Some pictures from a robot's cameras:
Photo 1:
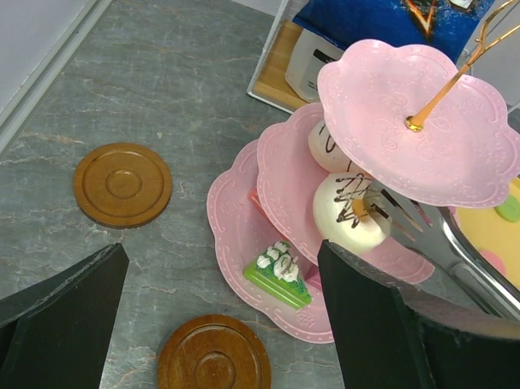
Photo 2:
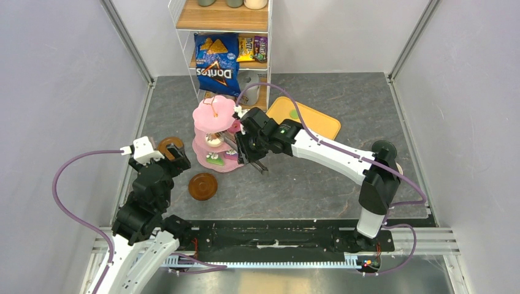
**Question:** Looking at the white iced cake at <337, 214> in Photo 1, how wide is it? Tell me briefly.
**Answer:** roughly 0.052 m

